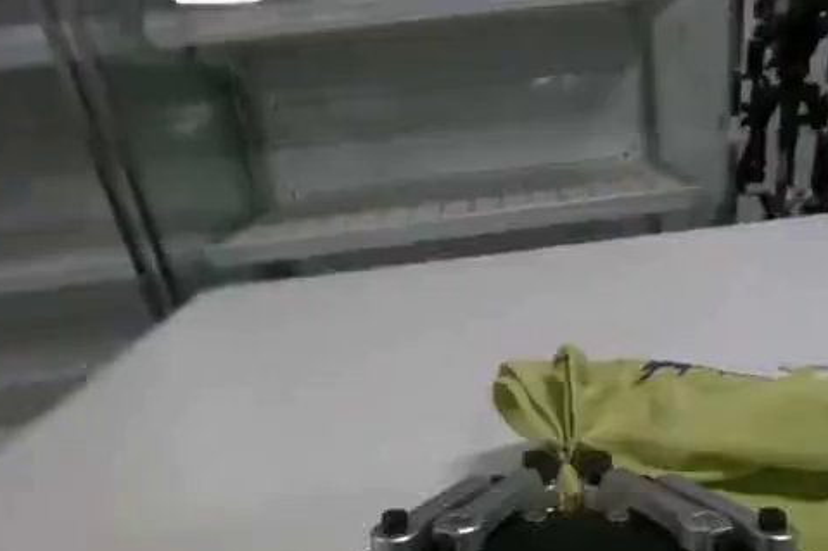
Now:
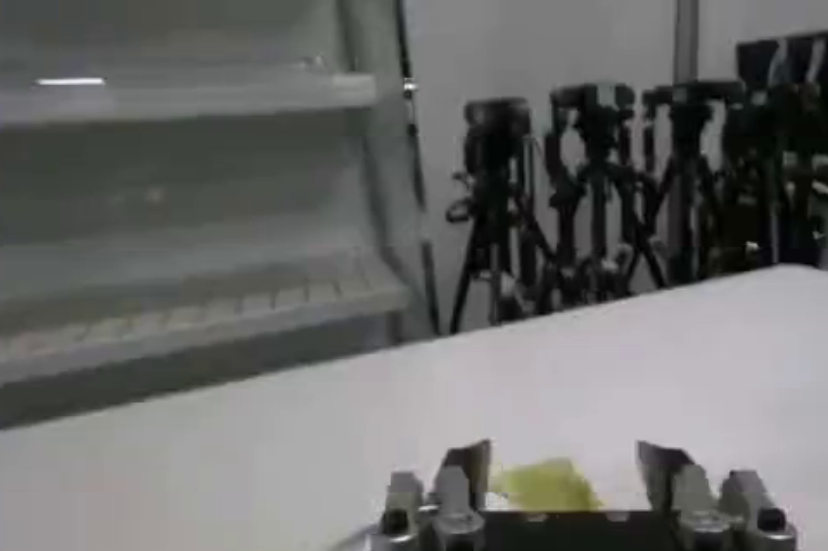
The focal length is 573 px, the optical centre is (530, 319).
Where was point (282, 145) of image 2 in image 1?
[567, 48]
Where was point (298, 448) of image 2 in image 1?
[695, 294]
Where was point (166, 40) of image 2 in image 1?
out of view
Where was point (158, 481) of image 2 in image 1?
[577, 307]
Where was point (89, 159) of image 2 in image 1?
[407, 64]
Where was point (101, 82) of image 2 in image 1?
out of view
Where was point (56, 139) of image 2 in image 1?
[385, 45]
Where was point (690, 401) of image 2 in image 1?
out of view
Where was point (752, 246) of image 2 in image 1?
out of view
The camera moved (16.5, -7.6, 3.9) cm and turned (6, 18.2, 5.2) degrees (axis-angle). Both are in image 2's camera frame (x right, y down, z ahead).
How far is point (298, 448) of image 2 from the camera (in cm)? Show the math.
Same point in image 1: (695, 294)
Lens distortion: small
Corrected for the turn = (695, 294) rotated by (-6, -18.2, -5.2) degrees = (509, 348)
Shift in x = 509 − 298 = 211 px
Pixels from centre = 509 − 530 = -21 px
Depth = (focal length × move right − pixels from centre × move ahead) ÷ shift = (573 × 16.5 − (-21) × 3.9) ÷ 211 = (9454.5 − (-81.9)) ÷ 211 = 9536.4 ÷ 211 = 45.2 cm
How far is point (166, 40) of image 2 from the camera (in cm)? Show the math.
Same point in image 1: out of view, so can't triangulate
Depth ≈ 113.4 cm
